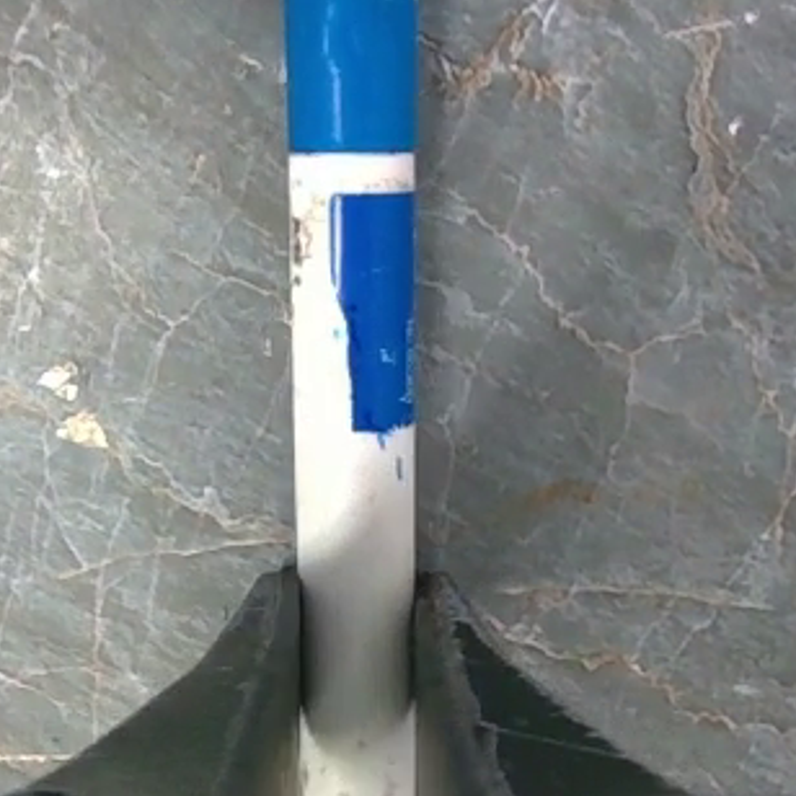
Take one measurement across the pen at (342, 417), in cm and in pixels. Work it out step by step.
Actual size ≈ 1.4 cm
Edge pixels: (295, 417), (412, 417)
Apparent size = 412 - 295 = 117 px
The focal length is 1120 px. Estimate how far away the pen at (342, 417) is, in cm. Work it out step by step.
Depth = focal length × actual size / apparent size = 1120 × 1.4 / 117 = 13.4 cm
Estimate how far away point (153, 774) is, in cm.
8.1
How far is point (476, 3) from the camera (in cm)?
13.2
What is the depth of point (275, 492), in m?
0.15
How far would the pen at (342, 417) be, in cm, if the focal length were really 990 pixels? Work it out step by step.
Depth = focal length × actual size / apparent size = 990 × 1.4 / 117 = 11.8 cm
